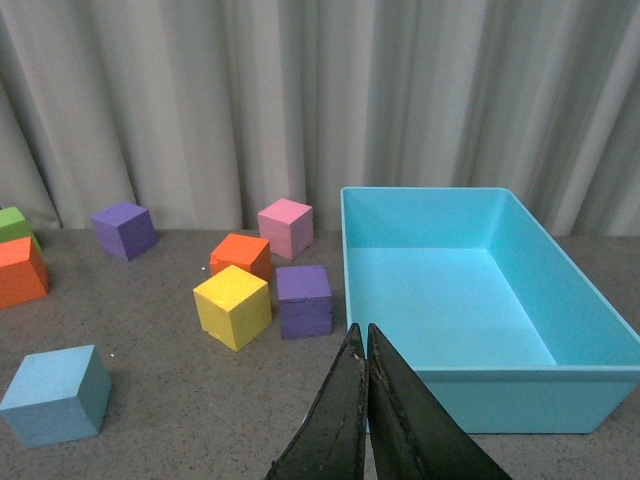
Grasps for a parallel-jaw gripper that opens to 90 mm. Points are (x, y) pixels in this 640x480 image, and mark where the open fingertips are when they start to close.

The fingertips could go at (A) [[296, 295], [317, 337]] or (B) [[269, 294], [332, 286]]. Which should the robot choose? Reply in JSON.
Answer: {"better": "B", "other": "finger_hits_object"}

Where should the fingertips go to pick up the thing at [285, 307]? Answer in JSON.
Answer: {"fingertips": [[273, 312], [336, 309]]}

